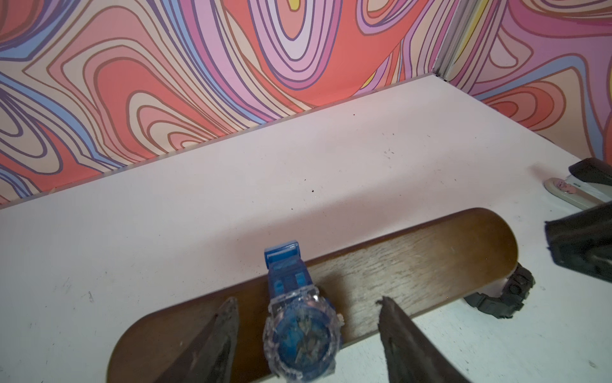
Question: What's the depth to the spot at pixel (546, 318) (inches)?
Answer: About 9.8 in.

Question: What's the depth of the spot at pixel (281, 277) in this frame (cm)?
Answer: About 11.6 cm.

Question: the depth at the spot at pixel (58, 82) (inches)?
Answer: About 12.3 in.

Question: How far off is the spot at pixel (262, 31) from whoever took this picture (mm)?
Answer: About 397 mm.

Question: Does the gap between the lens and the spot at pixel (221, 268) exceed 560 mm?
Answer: No.

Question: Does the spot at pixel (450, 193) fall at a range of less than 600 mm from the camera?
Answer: Yes.

